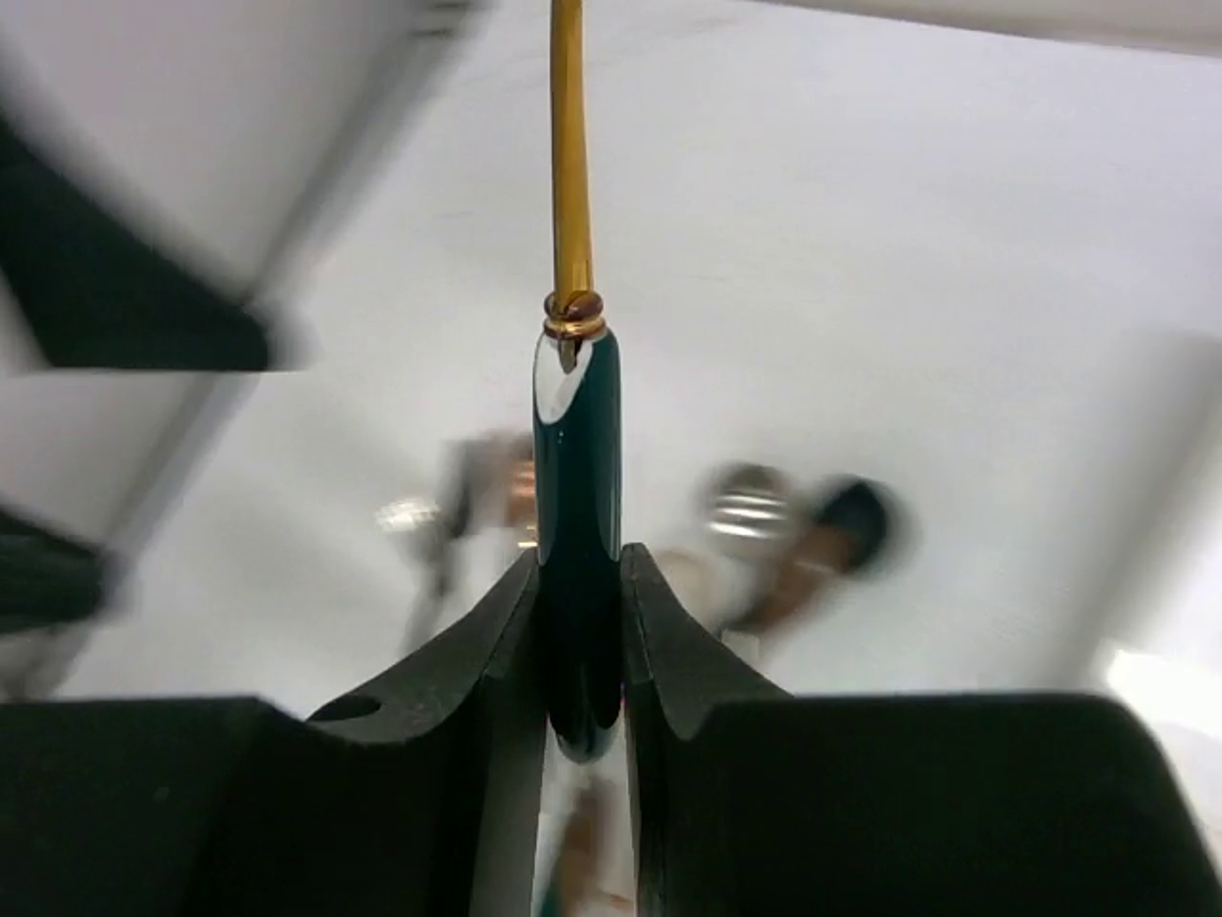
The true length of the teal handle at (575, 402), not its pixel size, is 6 cm.
